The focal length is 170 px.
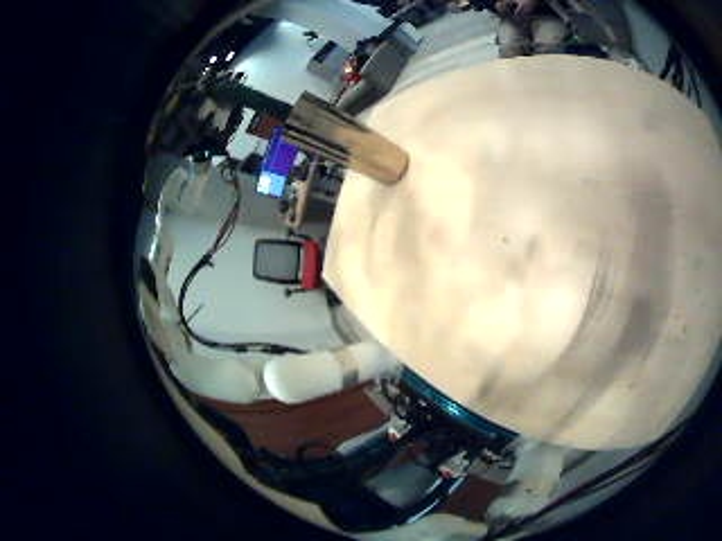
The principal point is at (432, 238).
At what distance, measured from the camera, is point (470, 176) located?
29.3cm

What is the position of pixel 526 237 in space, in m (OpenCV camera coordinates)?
(0.135, 0.000, 0.224)

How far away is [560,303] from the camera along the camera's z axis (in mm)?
182

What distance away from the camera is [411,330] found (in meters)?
0.315

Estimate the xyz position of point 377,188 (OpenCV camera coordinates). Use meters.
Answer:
(-0.158, -0.142, 0.459)

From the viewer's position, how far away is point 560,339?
17.1 centimetres

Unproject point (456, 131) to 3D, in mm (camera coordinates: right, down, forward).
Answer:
(51, -230, 328)

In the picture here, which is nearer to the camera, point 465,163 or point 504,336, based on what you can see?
point 504,336

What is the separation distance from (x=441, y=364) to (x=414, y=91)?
764mm

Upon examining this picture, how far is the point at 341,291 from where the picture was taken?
1.640 ft

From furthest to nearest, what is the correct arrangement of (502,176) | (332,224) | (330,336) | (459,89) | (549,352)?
1. (330,336)
2. (332,224)
3. (459,89)
4. (502,176)
5. (549,352)

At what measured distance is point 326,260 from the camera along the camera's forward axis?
60.8cm

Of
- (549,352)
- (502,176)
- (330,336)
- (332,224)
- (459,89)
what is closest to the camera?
(549,352)

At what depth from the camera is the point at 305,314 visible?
1.544m

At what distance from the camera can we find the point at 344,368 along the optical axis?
0.280 meters

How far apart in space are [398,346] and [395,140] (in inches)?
21.40

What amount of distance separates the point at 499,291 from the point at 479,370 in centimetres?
13.8

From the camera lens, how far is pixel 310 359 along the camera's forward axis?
25.4cm

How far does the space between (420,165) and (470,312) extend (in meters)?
0.323

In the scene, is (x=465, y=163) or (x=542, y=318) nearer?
(x=542, y=318)

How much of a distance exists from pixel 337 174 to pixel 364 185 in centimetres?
207.4

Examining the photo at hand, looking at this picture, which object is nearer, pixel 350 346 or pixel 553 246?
pixel 553 246

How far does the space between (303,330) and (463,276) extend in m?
2.050
